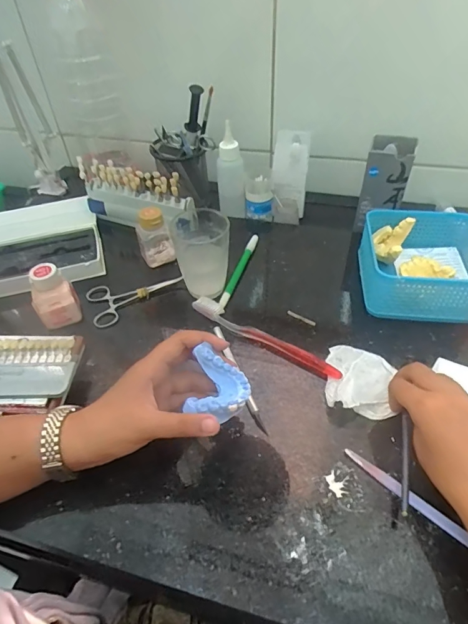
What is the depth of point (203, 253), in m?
0.46
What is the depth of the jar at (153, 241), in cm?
53.7
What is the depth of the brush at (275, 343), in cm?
45.2
